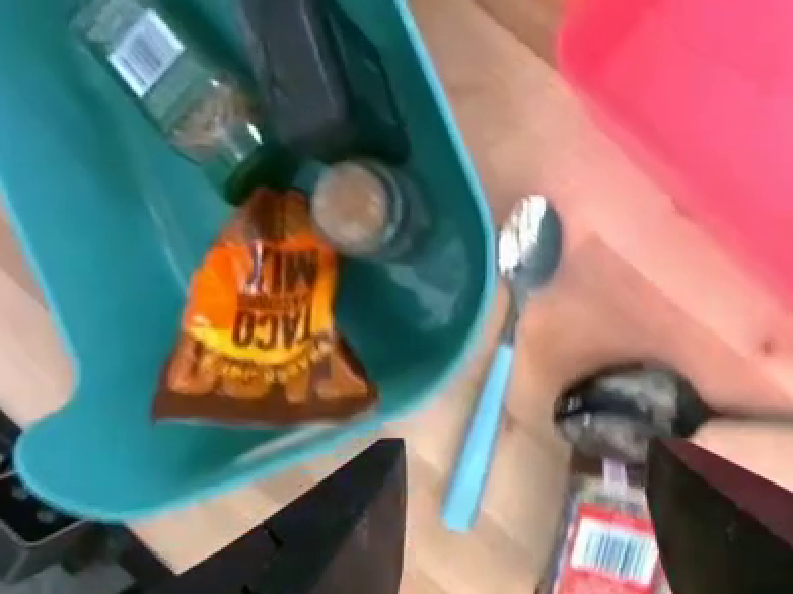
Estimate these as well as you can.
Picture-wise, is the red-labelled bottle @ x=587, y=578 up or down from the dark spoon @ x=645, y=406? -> down
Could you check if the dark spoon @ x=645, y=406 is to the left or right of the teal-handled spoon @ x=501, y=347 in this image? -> right
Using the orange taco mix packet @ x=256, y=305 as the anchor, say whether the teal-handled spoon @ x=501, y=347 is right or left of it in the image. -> right
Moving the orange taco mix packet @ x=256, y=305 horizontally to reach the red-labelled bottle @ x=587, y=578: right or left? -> right
